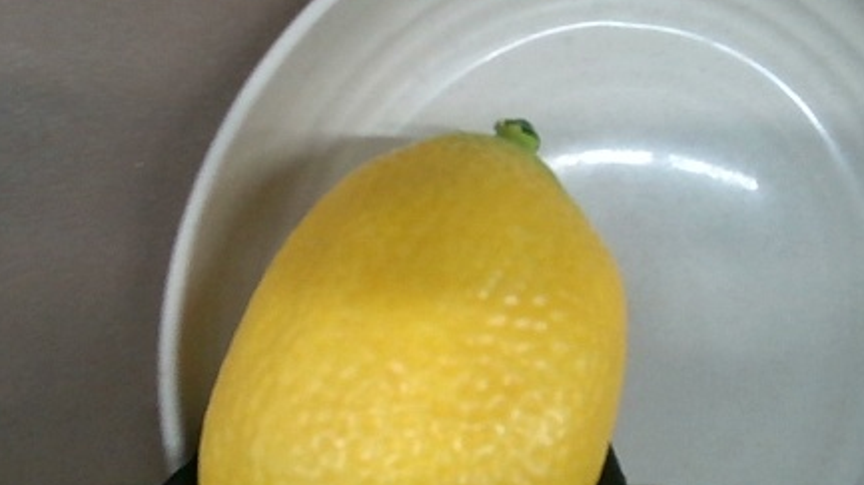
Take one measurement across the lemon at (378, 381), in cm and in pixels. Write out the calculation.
True size ≈ 6.0 cm
Opposite edges: (216, 381), (619, 381)
Size in pixels = 619 - 216 = 403 px
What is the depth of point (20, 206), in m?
0.156
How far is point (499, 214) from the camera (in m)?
0.116
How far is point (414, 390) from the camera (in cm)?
10.1
